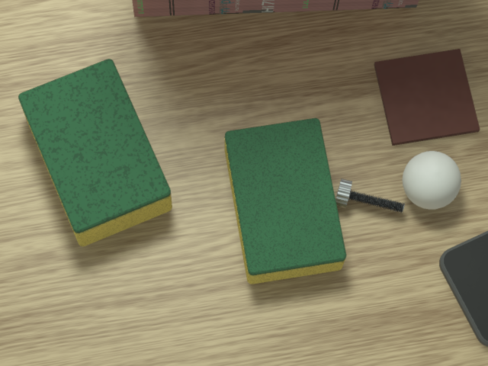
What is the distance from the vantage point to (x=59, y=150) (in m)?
0.864

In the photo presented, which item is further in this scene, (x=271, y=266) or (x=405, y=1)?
(x=405, y=1)

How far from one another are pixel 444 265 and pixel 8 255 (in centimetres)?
29.6

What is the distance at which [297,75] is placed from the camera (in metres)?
0.928

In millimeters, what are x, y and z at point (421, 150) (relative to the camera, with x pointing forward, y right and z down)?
(913, 125, -23)

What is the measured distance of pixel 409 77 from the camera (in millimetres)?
924

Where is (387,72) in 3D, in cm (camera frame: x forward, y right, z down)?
(92.5, 10.3, -7.9)

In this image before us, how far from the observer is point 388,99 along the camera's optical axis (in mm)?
919

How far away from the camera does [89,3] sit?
942mm

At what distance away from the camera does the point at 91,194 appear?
0.855 meters

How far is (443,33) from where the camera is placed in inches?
37.05

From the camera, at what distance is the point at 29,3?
94.0 cm

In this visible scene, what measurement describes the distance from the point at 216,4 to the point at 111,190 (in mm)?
164

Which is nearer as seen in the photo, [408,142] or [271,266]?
[271,266]

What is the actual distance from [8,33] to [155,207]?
0.177 metres

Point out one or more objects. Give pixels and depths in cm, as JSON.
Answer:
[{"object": "tile", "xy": [426, 97], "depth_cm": 92.0}, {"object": "sponge", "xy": [284, 200], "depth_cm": 86.6}]

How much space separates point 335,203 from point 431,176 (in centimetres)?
6.7

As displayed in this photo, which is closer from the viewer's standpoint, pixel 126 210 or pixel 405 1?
pixel 126 210
